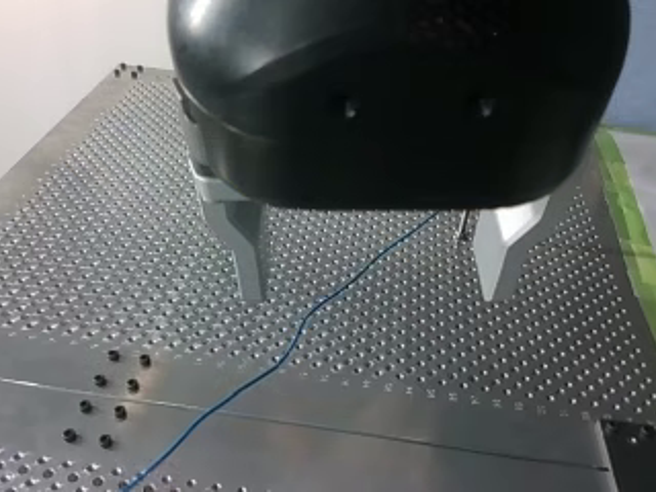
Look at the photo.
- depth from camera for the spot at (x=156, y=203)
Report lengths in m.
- The camera is 0.787 m from the spot at (x=156, y=203).
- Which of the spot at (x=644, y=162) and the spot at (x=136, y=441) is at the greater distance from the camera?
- The spot at (x=644, y=162) is deeper.
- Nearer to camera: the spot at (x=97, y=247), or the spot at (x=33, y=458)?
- The spot at (x=33, y=458), I think.
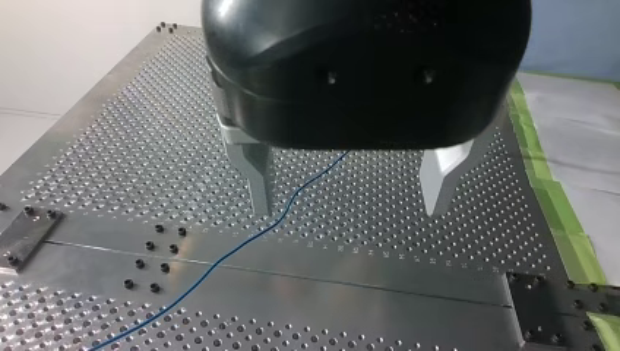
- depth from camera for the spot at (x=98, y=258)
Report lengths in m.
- The camera is 0.536 m from the spot at (x=98, y=258).
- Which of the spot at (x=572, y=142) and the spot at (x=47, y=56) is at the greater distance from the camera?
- The spot at (x=47, y=56) is deeper.
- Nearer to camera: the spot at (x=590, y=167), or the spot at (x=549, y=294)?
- The spot at (x=549, y=294), I think.
